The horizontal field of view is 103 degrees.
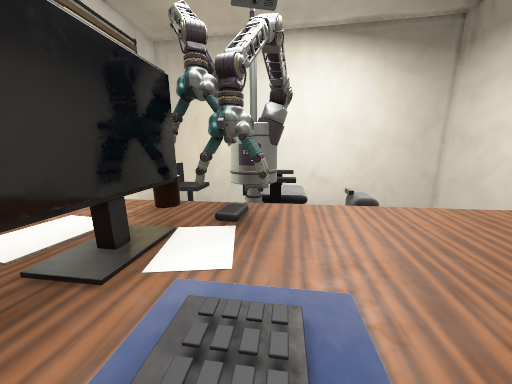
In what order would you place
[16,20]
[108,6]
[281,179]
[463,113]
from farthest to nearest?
[463,113] > [108,6] > [281,179] > [16,20]

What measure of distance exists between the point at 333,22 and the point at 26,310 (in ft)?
12.603

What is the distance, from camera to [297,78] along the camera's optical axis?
3086 mm

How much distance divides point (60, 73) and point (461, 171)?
381.7 cm

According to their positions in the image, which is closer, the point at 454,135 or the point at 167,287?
the point at 167,287

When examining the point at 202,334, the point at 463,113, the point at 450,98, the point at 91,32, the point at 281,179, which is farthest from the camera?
the point at 450,98

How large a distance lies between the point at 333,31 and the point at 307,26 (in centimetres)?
37.6

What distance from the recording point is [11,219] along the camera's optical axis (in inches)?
11.00

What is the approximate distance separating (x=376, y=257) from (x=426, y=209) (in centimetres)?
54.3

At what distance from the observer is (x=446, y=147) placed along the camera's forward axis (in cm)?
293.0

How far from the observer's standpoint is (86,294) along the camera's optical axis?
1.149 feet

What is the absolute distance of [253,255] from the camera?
473mm

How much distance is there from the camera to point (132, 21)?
9.060 ft

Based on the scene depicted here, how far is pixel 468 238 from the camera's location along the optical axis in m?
0.551

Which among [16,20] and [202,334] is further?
[16,20]

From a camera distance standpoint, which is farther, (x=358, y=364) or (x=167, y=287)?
(x=167, y=287)

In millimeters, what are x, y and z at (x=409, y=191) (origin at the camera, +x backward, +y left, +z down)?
(-3189, -2405, -8)

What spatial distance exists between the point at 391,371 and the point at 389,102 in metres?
3.619

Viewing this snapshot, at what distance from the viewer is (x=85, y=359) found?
9.51 inches

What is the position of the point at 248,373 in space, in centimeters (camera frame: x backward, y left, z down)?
(-18.0, 0.7, 16.1)

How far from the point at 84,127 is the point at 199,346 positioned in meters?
0.417

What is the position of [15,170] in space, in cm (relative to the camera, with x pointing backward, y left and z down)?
(-28.2, 33.4, -3.0)

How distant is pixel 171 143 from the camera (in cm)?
66.5
